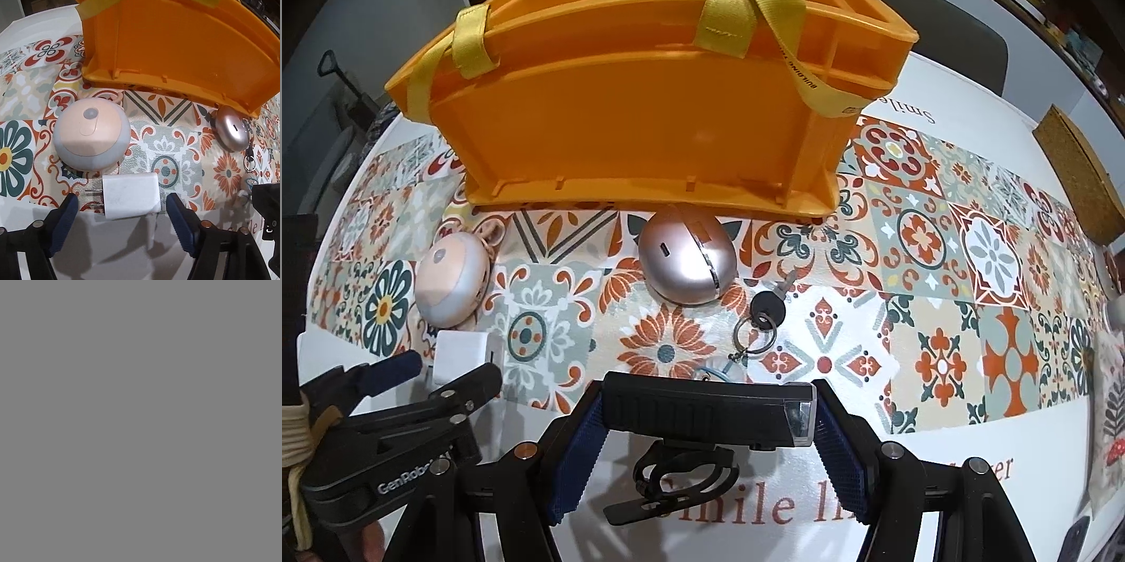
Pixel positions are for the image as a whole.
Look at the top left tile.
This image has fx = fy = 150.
will need to grip the white plug adapter at column 132, row 196, how wide is it
Give it in meters. -> approx. 0.045 meters
Estimate the distance from the camera to the rose-gold egg-shaped case at column 232, row 131. Give it in meters. -> approx. 0.134 meters
